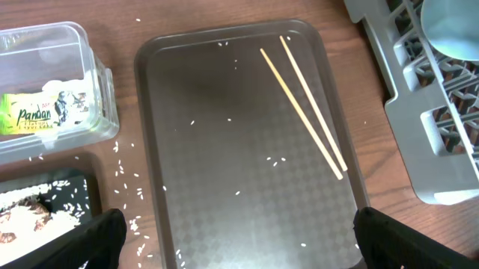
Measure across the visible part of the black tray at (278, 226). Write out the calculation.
Physical size: about 30.7 cm
Opposite edges: (149, 166), (349, 138)
Apparent size = sqrt((349 - 149)^2 + (166 - 138)^2) = 202 px
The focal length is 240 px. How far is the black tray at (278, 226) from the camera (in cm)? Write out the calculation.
Distance from the camera = focal length * physical size / apparent size = 240 * 30.7 / 202 = 36.5 cm
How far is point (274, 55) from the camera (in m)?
0.399
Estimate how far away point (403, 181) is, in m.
0.384
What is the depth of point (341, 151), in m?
0.378
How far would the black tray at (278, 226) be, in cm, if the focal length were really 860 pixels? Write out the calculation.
Distance from the camera = focal length * physical size / apparent size = 860 * 30.7 / 202 = 130.7 cm
